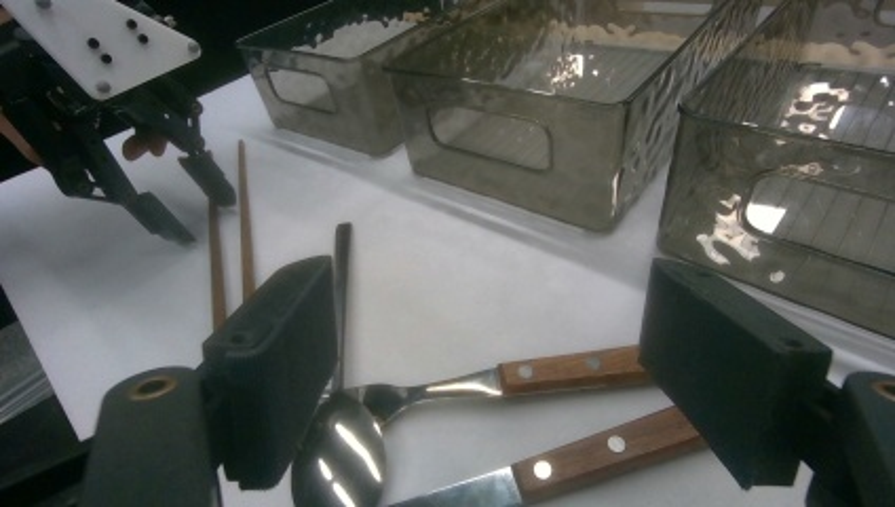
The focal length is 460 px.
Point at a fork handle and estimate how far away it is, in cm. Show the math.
Pixel: (604, 368)
Edge pixels: (571, 356), (575, 390)
Size in pixels = √((575 - 571)² + (390 - 356)²) = 34 px
Actual size ≈ 1.3 cm
Distance from the camera = focal length × actual size / size in pixels = 460 × 1.3 / 34 = 17.6 cm
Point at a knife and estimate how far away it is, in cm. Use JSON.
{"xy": [653, 438], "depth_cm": 15.8}
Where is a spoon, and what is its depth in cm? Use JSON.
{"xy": [340, 459], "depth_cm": 17.8}
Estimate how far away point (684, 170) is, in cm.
19.6
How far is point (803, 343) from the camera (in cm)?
6.6
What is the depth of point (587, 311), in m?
0.22
